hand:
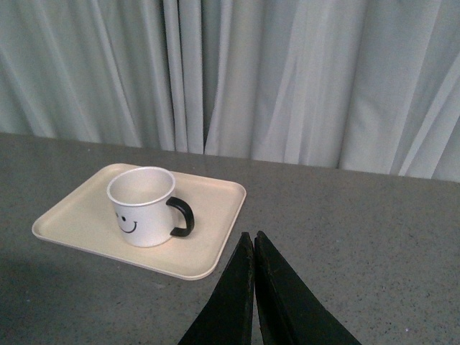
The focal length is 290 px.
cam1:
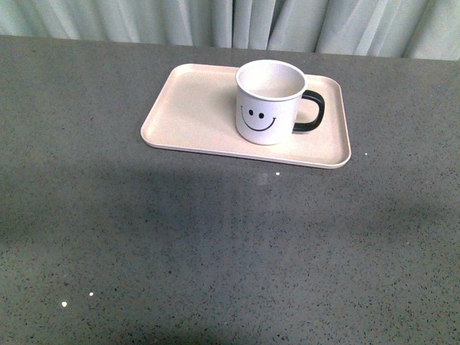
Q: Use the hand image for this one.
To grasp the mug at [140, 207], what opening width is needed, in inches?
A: 3.1
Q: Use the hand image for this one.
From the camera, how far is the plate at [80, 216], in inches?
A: 18.9
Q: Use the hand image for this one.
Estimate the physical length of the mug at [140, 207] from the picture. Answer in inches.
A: 4.7
